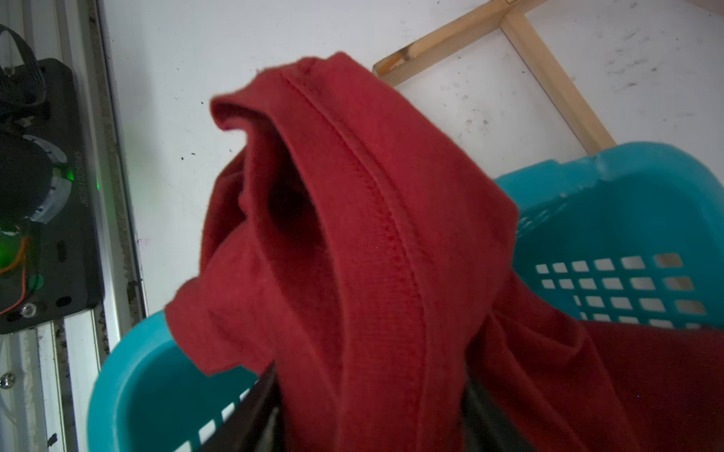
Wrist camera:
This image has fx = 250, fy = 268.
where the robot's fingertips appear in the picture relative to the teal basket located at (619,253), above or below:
below
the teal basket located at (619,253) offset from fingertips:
14 centimetres right, 1 centimetre up, 5 centimetres forward
